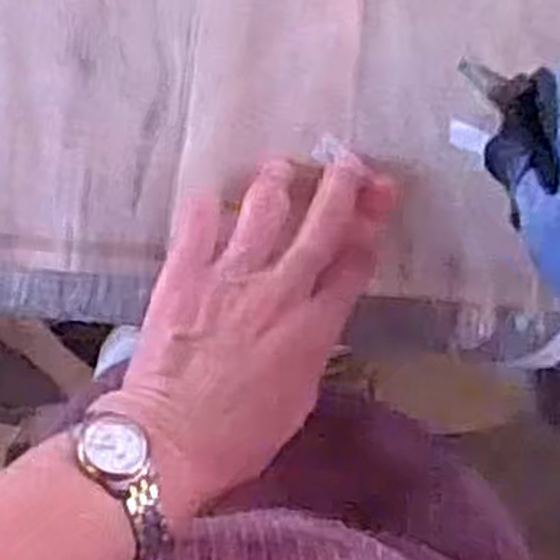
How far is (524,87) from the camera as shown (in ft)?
1.429

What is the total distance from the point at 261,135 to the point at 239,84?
2.5 centimetres

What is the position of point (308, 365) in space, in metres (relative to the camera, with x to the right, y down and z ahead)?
(0.012, 0.037, 0.453)

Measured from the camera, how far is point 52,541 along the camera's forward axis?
1.240 ft

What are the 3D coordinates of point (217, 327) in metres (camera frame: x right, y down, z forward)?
(-0.026, 0.020, 0.432)

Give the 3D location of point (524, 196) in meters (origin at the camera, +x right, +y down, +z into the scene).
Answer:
(0.099, -0.034, 0.430)

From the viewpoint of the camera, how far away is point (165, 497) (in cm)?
41.4

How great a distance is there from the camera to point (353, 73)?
1.577 feet

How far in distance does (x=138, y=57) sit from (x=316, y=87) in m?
0.083

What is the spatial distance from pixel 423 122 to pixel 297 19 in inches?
2.94

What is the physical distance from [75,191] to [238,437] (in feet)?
0.468

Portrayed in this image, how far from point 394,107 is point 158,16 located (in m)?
0.116

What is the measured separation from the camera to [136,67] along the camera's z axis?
477 mm

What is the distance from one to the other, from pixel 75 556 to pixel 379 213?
0.204 metres

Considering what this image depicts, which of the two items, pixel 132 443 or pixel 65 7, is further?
pixel 65 7

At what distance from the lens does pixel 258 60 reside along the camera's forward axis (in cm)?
47.8

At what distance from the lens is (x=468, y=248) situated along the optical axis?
50.3cm

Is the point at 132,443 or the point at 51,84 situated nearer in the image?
the point at 132,443

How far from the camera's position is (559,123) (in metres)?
0.407

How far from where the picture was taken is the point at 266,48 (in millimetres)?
477
